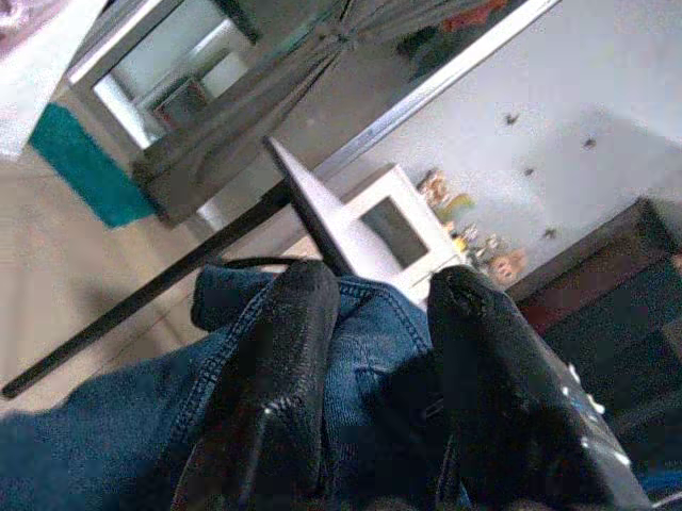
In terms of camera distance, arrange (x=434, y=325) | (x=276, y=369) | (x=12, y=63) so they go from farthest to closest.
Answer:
(x=12, y=63), (x=434, y=325), (x=276, y=369)

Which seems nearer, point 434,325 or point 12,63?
point 434,325

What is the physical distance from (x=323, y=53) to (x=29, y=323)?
43.77 inches

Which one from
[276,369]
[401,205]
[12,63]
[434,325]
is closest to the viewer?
[276,369]

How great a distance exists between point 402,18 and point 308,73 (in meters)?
0.35

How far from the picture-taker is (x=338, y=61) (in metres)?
1.41

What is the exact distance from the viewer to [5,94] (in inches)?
21.24

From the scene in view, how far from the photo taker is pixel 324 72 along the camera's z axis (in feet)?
4.62

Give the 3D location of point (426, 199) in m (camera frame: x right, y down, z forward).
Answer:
(0.292, -0.201, 1.534)

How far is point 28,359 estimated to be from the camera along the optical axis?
0.87 meters

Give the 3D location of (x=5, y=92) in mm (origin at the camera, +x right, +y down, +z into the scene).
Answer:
(-424, -207, 539)

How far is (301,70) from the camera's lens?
4.578 ft

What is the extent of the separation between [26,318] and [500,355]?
3.578 ft

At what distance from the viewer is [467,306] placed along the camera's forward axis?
75mm

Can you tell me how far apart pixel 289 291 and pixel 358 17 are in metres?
1.51

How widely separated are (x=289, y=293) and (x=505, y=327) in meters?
0.04

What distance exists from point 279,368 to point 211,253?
719 millimetres

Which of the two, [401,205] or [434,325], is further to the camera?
[401,205]

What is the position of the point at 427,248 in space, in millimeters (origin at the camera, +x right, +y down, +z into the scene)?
(251, -23, 1305)

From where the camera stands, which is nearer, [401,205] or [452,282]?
[452,282]

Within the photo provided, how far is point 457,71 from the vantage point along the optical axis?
151.3 centimetres

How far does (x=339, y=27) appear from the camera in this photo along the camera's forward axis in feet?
4.53

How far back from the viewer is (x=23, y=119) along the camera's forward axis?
0.57 m
